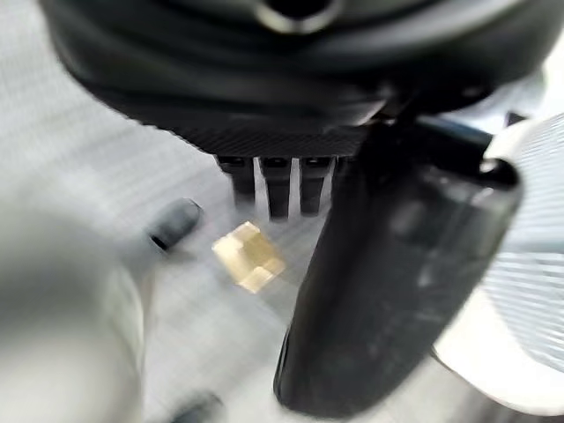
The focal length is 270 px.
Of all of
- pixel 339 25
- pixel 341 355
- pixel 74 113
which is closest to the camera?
pixel 339 25

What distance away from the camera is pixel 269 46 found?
4.5 centimetres

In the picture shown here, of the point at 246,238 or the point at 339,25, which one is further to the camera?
the point at 246,238

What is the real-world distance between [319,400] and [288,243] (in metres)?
0.568

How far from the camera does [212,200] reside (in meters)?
0.589

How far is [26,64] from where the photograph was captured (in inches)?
19.58

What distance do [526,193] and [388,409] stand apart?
63.7 cm

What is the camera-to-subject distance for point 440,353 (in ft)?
1.033

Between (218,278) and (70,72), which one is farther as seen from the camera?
(218,278)

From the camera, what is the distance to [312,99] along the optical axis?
0.053 metres

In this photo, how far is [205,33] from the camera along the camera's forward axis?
44mm

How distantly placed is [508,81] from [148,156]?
2.033 ft

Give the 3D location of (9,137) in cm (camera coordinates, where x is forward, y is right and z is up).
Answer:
(48.0, -52.5, 15.2)

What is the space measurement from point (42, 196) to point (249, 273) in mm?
413

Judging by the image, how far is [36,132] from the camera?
49.5cm

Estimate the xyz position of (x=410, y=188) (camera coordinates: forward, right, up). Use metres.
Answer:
(0.047, 0.020, 0.006)

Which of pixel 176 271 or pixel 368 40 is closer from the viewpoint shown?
pixel 368 40

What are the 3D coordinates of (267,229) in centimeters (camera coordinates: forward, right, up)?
(62.6, -6.8, -1.9)

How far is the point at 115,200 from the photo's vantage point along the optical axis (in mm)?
527

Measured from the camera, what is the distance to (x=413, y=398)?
750 mm

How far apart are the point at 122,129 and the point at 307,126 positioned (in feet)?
2.027

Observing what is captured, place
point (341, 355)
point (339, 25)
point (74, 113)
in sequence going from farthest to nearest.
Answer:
1. point (74, 113)
2. point (341, 355)
3. point (339, 25)

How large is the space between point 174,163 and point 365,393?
1.951 feet
